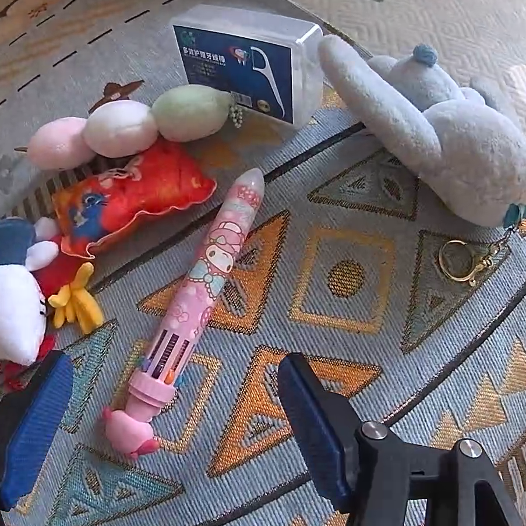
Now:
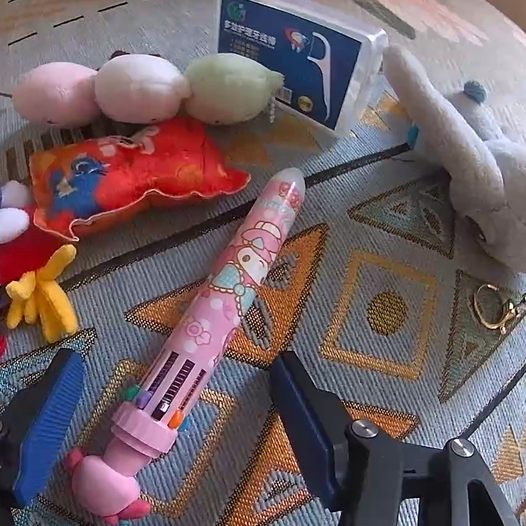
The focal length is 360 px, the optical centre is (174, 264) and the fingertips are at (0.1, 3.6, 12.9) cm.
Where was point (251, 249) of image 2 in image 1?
[216, 246]
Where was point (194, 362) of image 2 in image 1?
[178, 335]
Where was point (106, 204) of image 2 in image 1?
[110, 228]
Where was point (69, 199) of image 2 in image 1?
[83, 227]
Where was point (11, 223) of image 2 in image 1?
[45, 252]
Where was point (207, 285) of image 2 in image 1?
[186, 277]
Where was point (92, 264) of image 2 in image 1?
[110, 271]
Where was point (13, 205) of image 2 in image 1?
[44, 238]
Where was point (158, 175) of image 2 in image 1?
[145, 197]
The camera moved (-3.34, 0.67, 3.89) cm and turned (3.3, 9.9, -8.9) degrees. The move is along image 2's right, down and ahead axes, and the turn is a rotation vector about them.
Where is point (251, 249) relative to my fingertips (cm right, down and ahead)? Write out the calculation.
In image 1: (216, 246)
Lens distortion: small
With the camera's turn undone = (216, 246) rotated by (-3.3, -9.9, 8.9) degrees = (154, 269)
Disparity in x = 154 − 251 = -97 px
Pixels from centre = 154 − 174 = -20 px
Depth = (focal length × move right − pixels from centre × move ahead) ÷ disparity = (360 × (-3.34) − (-20) × 3.89) ÷ (-97) = (-1202.4 − (-77.8)) ÷ (-97) = -1124.6 ÷ (-97) = 11.6 cm
Right of the camera = (x − centre x) × depth ÷ focal length = (251 − 174) × 11.6 ÷ 360 = 2.5 cm
Down from the camera = (y − centre y) × depth ÷ focal length = (249 − 264) × 11.6 ÷ 360 = -0.5 cm
Offset = (right, down, depth) − fingertips = (2.5, -0.5, 11.6) − (0.1, 3.6, 12.9) = (2.4, -4.1, -1.3) cm
If I closed now, would that point be between the fingertips? no
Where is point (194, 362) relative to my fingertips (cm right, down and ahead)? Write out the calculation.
In image 1: (178, 335)
Lens distortion: small
With the camera's turn undone = (178, 335) rotated by (-3.3, -9.9, 8.9) degrees = (102, 353)
Disparity in x = 102 − 194 = -92 px
Pixels from centre = 102 − 174 = -72 px
Depth = (focal length × move right − pixels from centre × move ahead) ÷ disparity = (360 × (-3.34) − (-72) × 3.89) ÷ (-92) = (-1202.4 − (-280.08)) ÷ (-92) = -922.32 ÷ (-92) = 10.0 cm
Right of the camera = (x − centre x) × depth ÷ focal length = (194 − 174) × 10.0 ÷ 360 = 0.6 cm
Down from the camera = (y − centre y) × depth ÷ focal length = (362 − 264) × 10.0 ÷ 360 = 2.7 cm
Offset = (right, down, depth) − fingertips = (0.6, 2.7, 10.0) − (0.1, 3.6, 12.9) = (0.5, -0.9, -2.9) cm
If I closed now, would that point be between the fingertips? maybe
